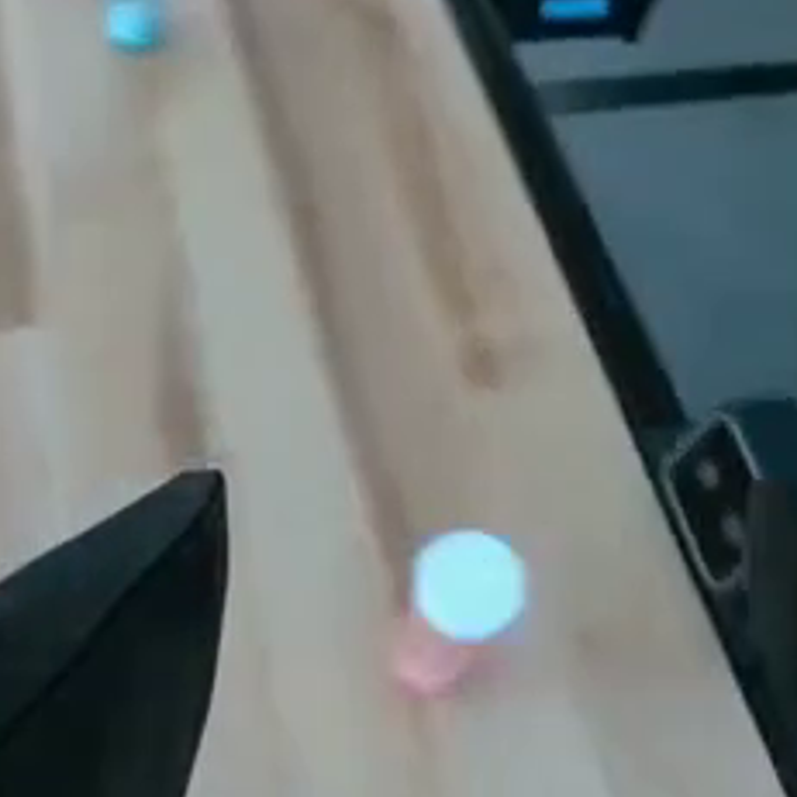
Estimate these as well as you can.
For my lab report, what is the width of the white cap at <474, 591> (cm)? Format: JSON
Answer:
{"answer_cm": 2.8}
